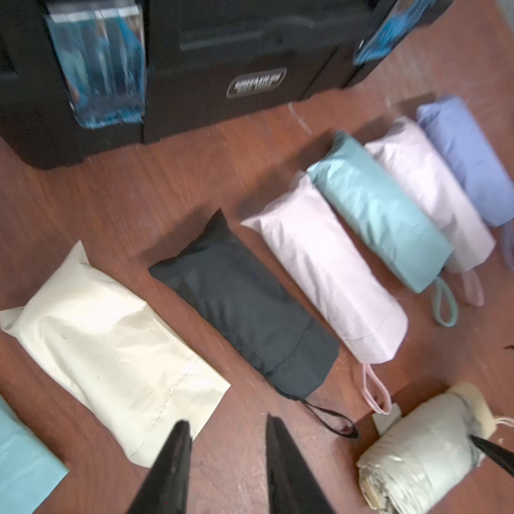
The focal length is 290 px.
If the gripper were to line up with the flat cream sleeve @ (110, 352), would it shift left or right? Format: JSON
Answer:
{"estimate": "left"}
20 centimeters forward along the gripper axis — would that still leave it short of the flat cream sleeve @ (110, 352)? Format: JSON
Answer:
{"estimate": false}
